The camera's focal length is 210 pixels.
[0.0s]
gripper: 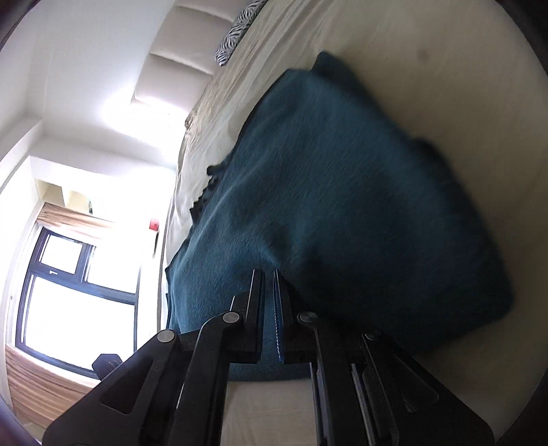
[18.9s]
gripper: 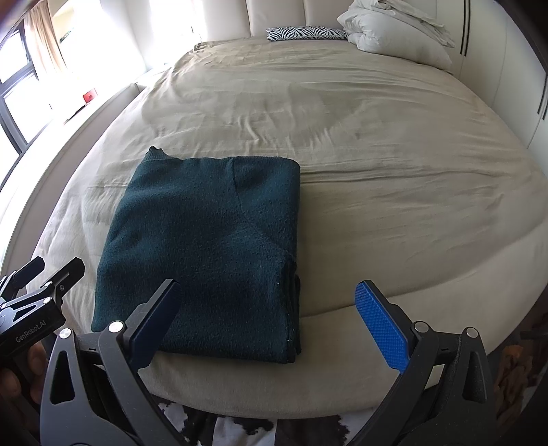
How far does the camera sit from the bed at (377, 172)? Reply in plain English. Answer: About 11.4 inches from the camera.
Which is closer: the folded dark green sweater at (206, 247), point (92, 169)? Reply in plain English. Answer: That would be the folded dark green sweater at (206, 247).
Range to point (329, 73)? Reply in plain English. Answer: It's roughly 22.9 inches from the lens.
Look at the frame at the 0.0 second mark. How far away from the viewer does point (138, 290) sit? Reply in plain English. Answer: It's 82.4 inches away.
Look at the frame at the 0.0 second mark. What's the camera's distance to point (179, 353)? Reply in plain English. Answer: About 2.5 inches from the camera.
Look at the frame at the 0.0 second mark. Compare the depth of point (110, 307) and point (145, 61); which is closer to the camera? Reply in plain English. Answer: I'd say point (145, 61).
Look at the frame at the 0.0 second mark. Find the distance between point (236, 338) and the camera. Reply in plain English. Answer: The camera is 2.9 inches from point (236, 338).
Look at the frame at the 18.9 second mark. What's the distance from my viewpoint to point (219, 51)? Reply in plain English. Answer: It's 42.4 inches away.
